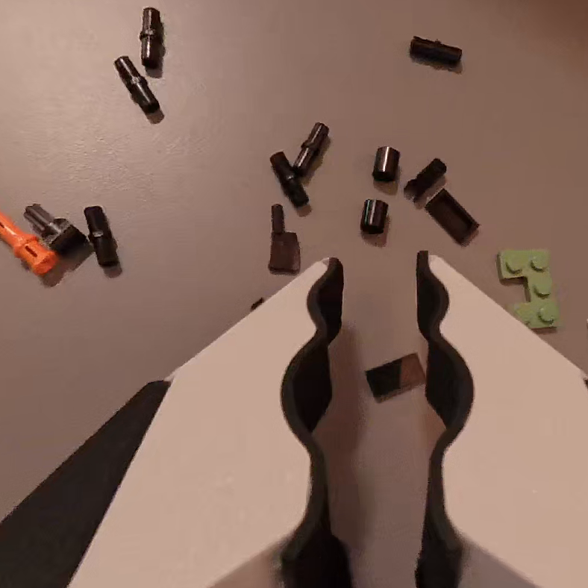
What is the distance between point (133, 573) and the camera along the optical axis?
2.66 inches

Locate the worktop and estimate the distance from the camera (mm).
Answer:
[555, 38], 195 mm

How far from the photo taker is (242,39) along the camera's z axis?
18.8 centimetres

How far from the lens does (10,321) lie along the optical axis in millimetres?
169

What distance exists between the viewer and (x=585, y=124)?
189 millimetres

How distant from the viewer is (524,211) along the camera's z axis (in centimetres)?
18.3

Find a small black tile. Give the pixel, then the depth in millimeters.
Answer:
(394, 377), 168 millimeters

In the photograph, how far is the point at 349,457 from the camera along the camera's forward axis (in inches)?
6.53

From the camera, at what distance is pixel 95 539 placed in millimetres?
72

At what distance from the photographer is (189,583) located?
0.215ft
